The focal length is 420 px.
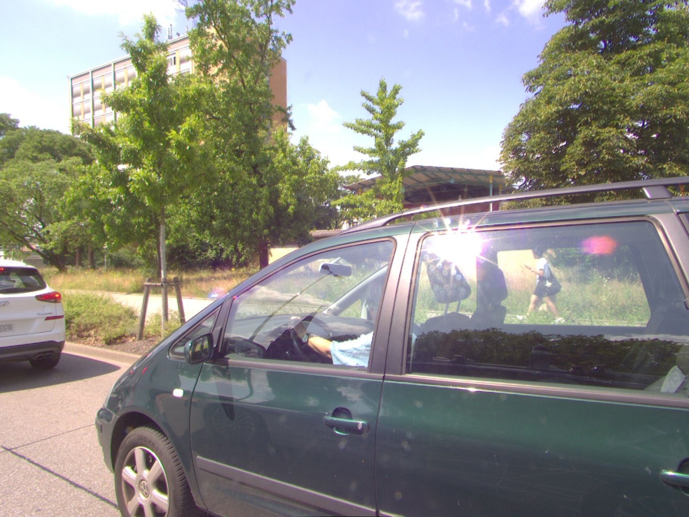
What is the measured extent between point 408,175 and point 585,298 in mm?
15357

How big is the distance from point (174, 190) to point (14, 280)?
286 cm

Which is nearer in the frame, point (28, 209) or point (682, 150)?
point (682, 150)

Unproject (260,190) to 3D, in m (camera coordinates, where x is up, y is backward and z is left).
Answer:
(3.00, -19.39, 3.82)

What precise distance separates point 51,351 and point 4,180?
2629cm

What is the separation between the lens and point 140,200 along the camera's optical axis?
766 cm

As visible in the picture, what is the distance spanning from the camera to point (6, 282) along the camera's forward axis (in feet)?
20.7

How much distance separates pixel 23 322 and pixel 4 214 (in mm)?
27644

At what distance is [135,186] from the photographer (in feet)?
23.1

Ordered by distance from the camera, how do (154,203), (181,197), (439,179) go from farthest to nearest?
(439,179)
(181,197)
(154,203)

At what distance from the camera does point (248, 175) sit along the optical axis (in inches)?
358

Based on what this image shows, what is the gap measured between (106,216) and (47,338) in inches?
523

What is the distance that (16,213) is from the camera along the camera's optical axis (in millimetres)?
27243

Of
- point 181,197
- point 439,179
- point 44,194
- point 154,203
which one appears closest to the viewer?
point 154,203

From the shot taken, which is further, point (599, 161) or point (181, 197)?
point (599, 161)

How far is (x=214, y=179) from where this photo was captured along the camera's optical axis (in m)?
8.51

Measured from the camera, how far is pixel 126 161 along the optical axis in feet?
24.2

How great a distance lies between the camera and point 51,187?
26.6 m

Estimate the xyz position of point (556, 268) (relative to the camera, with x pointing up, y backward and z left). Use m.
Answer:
(-0.03, -1.43, -0.72)

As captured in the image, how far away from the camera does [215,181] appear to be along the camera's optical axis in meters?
8.49

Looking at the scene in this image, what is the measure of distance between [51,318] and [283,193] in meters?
13.7

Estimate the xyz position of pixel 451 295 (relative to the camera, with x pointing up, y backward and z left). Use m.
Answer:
(-0.14, -1.68, -0.43)

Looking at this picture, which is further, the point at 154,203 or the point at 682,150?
the point at 682,150
